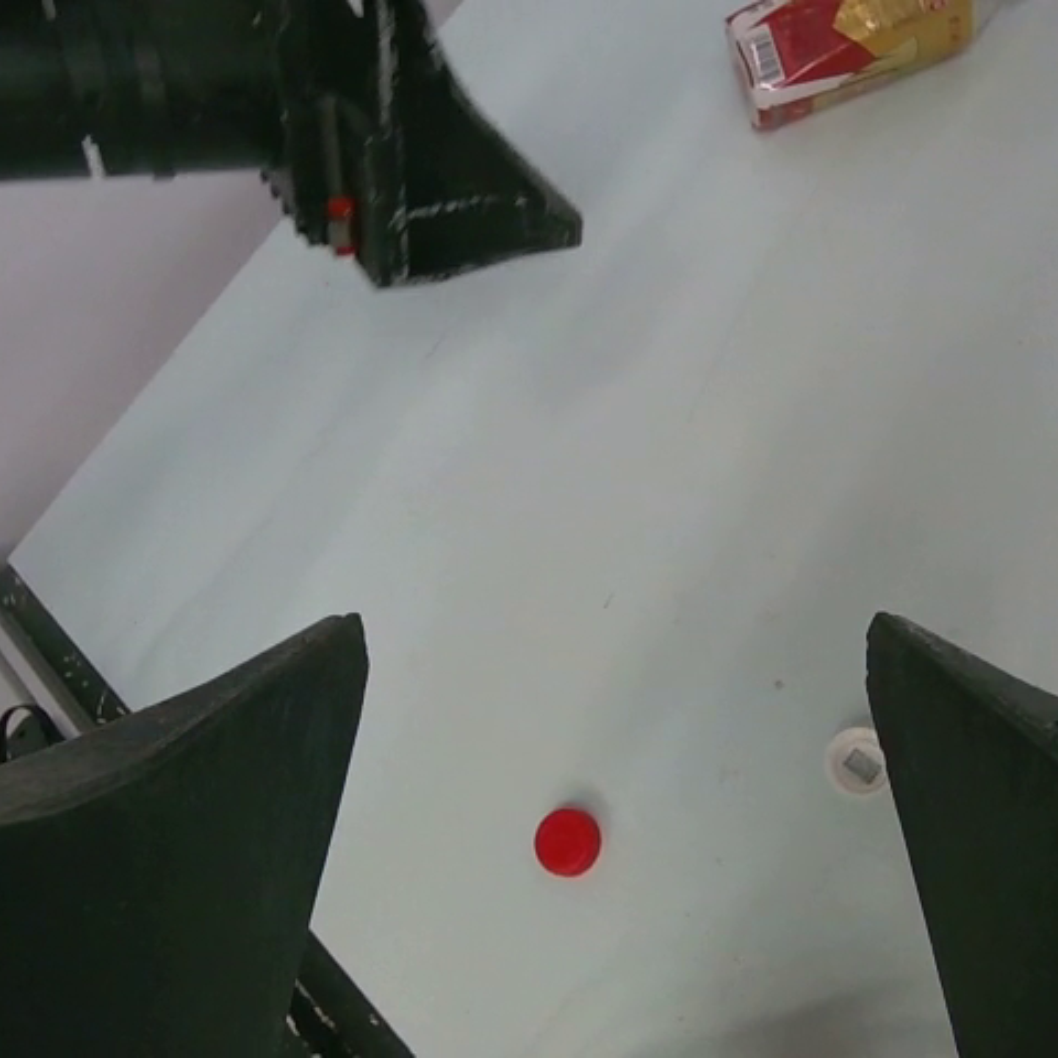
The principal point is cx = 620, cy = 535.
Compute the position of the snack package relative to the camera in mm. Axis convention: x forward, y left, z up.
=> (505, -138, 287)
